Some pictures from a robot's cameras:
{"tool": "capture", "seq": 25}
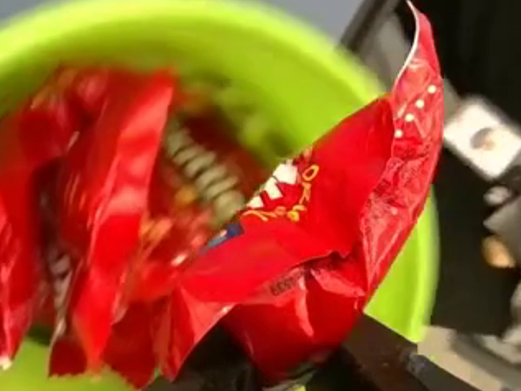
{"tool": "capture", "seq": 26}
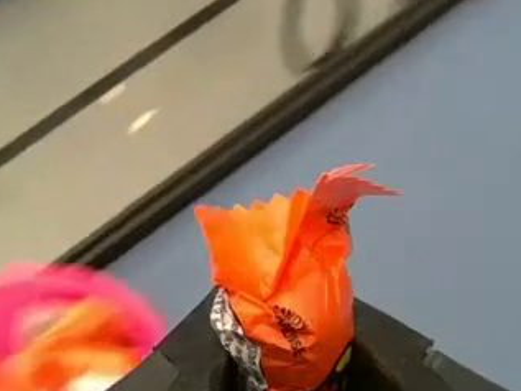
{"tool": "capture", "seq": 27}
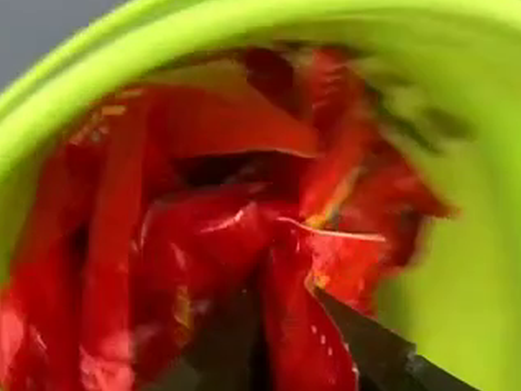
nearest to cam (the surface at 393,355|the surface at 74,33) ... the surface at 393,355
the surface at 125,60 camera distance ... 64 millimetres
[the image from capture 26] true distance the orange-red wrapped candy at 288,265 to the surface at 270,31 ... 1791 millimetres
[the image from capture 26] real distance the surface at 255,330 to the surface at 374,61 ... 406 millimetres
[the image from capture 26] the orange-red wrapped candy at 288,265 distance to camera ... 79 millimetres
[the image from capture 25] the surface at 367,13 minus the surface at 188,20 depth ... 155 millimetres
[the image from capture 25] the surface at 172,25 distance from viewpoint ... 122 millimetres
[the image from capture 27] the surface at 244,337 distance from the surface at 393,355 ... 21 millimetres
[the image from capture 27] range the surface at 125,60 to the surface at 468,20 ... 47 millimetres
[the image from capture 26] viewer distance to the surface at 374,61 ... 448 millimetres
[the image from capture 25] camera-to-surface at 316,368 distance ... 82 millimetres
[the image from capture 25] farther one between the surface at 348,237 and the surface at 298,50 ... the surface at 298,50
